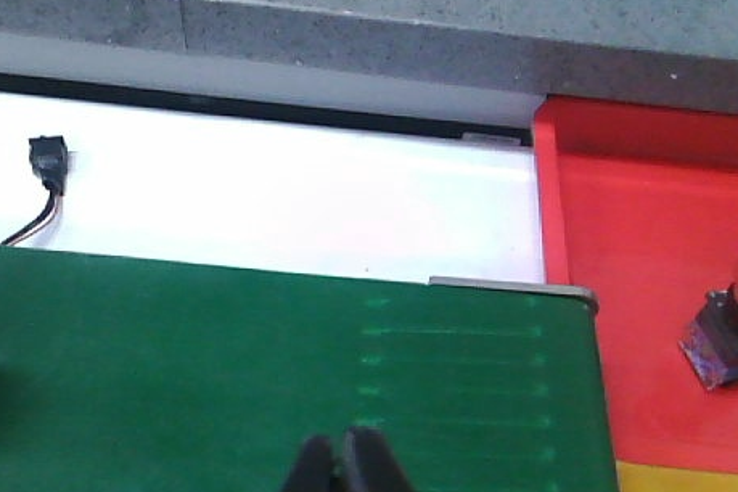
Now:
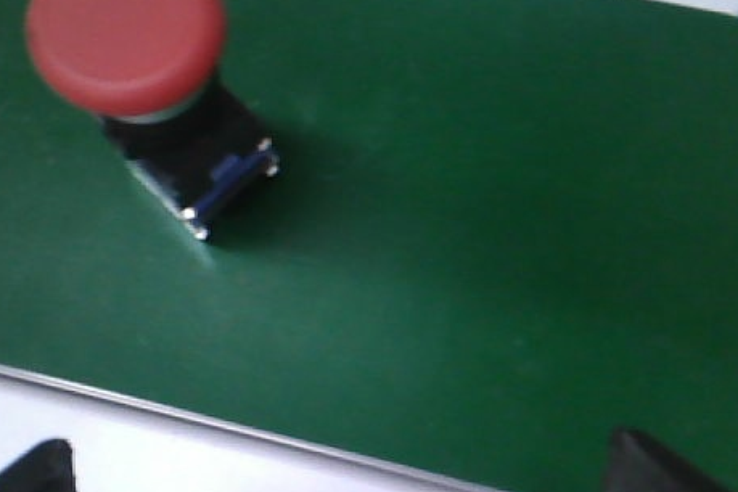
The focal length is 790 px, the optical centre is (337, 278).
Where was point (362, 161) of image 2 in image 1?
[189, 398]
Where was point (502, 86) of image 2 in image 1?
[280, 339]
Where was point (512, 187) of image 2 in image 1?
[292, 402]
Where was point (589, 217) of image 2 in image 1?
[344, 416]
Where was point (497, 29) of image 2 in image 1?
[274, 305]
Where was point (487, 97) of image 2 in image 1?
[271, 347]
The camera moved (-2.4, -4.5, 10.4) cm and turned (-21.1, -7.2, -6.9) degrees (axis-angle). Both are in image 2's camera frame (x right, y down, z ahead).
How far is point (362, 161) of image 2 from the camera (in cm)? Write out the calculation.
Same point in image 1: (189, 398)
Lens distortion: small
Corrected for the turn = (189, 398) rotated by (21.1, 7.2, 6.9) degrees = (294, 91)
Parallax in y = 91 - 161 = -70 px
Pixels from centre = 91 - 278 = -187 px
Depth = (focal length * move down - pixels from centre * move ahead) / parallax = (790 * (-4.5) - (-187) * 10.4) / (-70) = (-3555 - (-1944.8)) / (-70) = -1610.2 / (-70) = 23.0 cm
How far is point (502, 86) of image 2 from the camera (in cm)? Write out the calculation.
Same point in image 1: (280, 339)
Lens distortion: small
Corrected for the turn = (280, 339) rotated by (21.1, 7.2, 6.9) degrees = (391, 40)
Parallax in x = 391 - 502 = -111 px
Pixels from centre = 391 - 337 = 54 px
Depth = (focal length * move right - pixels from centre * move ahead) / parallax = (790 * (-2.4) - 54 * 10.4) / (-111) = (-1896 - 561.6) / (-111) = -2457.6 / (-111) = 22.1 cm
